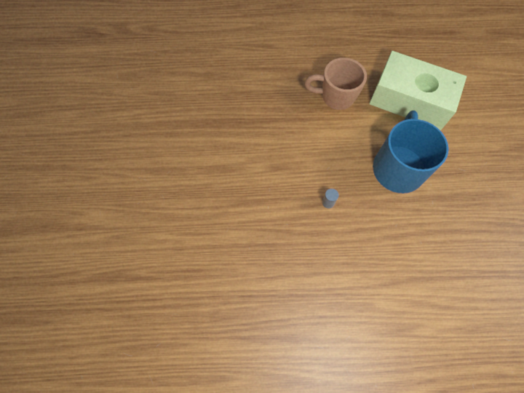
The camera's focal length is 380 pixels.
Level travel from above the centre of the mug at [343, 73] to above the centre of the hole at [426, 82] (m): 0.14 m
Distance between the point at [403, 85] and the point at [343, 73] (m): 0.11 m
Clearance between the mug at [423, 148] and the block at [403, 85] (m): 0.03 m
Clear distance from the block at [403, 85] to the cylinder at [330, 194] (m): 0.20 m
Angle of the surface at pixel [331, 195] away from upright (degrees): 89°
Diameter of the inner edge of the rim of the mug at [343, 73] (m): 0.06 m
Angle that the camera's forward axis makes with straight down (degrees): 22°
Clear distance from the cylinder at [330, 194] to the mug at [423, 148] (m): 0.08 m
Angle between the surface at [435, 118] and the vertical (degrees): 0°
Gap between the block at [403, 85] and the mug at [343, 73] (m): 0.02 m
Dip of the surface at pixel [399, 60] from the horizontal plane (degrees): 0°
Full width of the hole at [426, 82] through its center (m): 0.04 m
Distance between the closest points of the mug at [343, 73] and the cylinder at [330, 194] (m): 0.17 m
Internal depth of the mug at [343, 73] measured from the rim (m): 0.05 m
